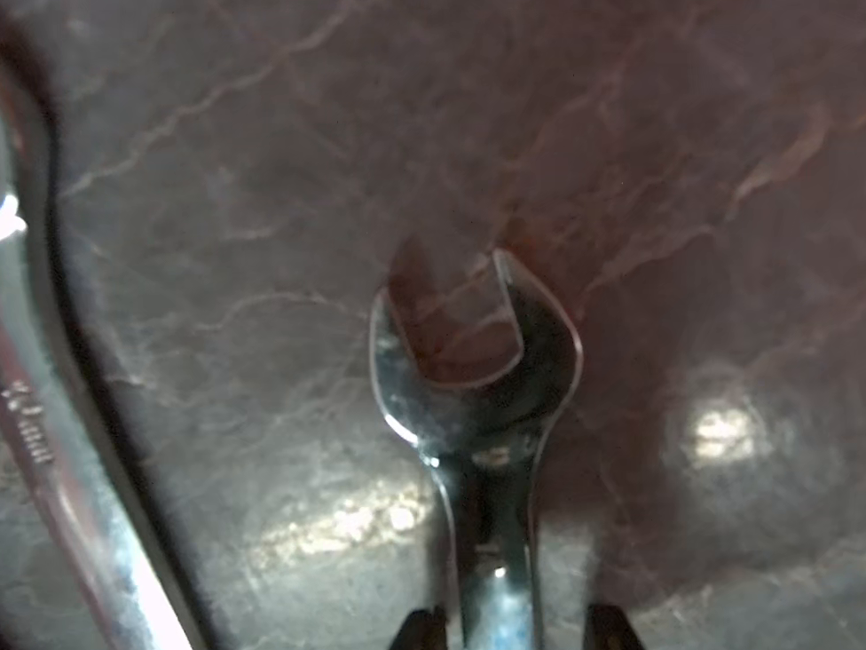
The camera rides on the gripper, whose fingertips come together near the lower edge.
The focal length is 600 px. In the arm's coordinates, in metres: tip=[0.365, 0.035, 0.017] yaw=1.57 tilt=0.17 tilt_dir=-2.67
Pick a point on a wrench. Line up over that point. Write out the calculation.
Wrench: at (500, 486)
Going straight down, the gripper lands at: (511, 626)
Error right in the image ≈ -0.002 m
Error up in the image ≈ 0.024 m
Image right, in the arm's axes = (cos(yaw), sin(yaw)) = (cos(1.57), sin(1.57)) = (0.001, 1.000)
Image up, in the arm's axes = (-sin(yaw), cos(yaw)) = (-1.000, 0.001)
Move = error right * image right + error up * image up = -0.002 * (0.001, 1.000) + 0.024 * (-1.000, 0.001) = (-0.024, -0.002) m
New position = tip + move = (0.365, 0.035) + (-0.024, -0.002) = (0.341, 0.033) m
Distance to move = sqrt((-0.024)^2 + (-0.002)^2) = 0.024 m
Lined up before moving (within 0.02 m)? 0.024 >= 0.02, so no
